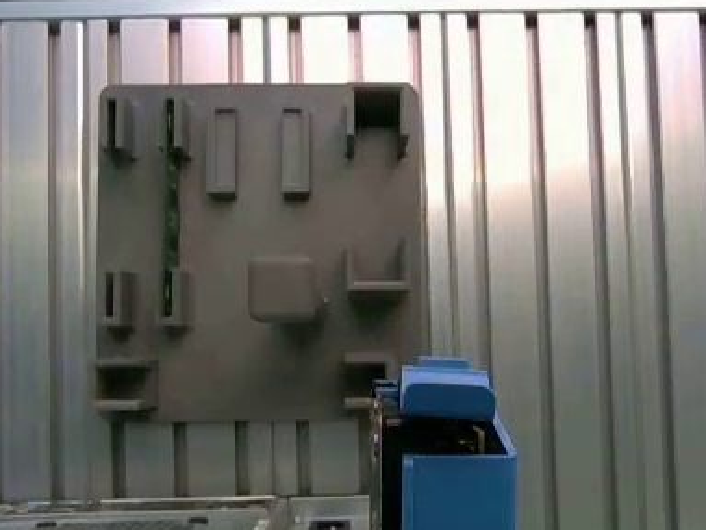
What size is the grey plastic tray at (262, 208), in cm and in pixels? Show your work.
Actual span: about 21.3 cm
Edge pixels: (262, 86), (262, 417)
Apparent span = 417 - 86 = 331 px
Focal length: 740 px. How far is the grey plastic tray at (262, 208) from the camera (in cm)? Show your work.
Depth = focal length * actual span / apparent span = 740 * 21.3 / 331 = 47.6 cm
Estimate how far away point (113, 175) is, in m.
0.465
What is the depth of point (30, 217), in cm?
47.2
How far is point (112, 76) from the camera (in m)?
0.480
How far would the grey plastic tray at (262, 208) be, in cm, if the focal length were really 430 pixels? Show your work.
Depth = focal length * actual span / apparent span = 430 * 21.3 / 331 = 27.7 cm
